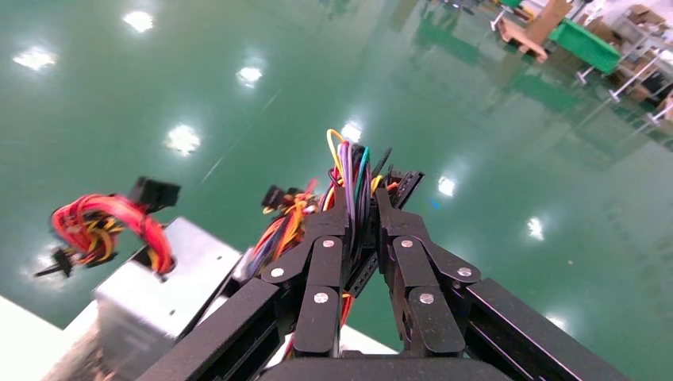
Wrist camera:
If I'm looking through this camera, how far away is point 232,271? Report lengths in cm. 26.2 cm.
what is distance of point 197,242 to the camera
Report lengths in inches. 10.3 in.
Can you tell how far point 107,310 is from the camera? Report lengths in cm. 22.7 cm.
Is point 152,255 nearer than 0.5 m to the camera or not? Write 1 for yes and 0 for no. 1
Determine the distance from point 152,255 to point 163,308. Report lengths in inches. 1.5 in.
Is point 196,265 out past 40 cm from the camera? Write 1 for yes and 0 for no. 0
